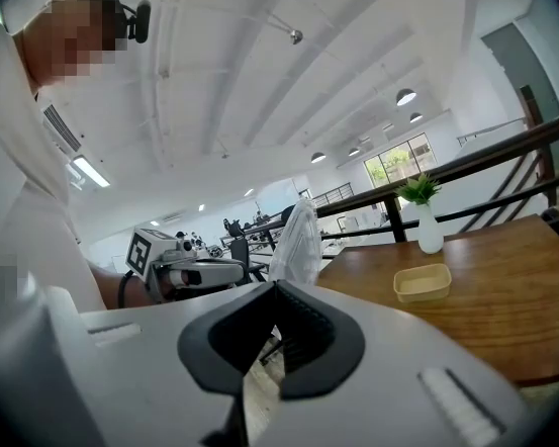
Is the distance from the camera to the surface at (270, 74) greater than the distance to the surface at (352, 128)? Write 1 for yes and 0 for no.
0
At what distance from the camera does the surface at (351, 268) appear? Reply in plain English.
I'd say 0.74m.
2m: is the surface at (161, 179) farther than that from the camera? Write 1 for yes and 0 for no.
1
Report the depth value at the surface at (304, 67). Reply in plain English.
Approximately 2.35m.
